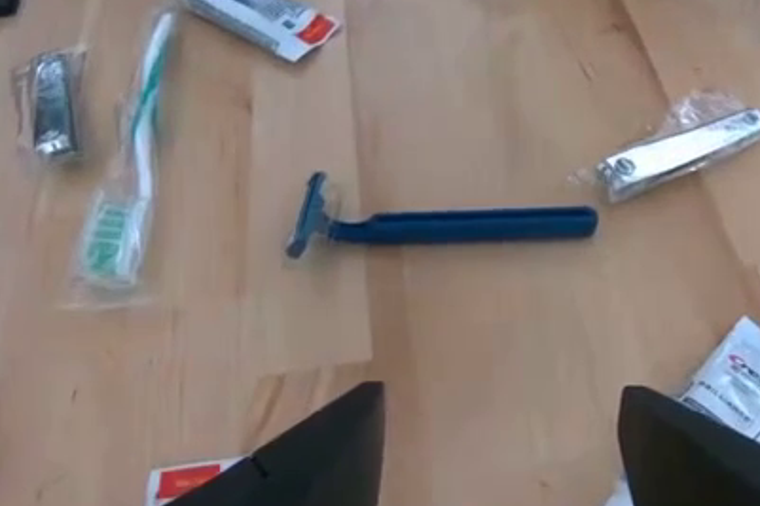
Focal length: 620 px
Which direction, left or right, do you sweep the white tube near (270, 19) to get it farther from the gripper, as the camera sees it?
Left
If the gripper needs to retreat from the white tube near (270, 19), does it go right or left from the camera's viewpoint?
Right
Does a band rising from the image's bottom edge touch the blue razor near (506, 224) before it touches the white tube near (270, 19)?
Yes
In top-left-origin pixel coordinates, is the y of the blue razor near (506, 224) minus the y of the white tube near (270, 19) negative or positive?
Positive
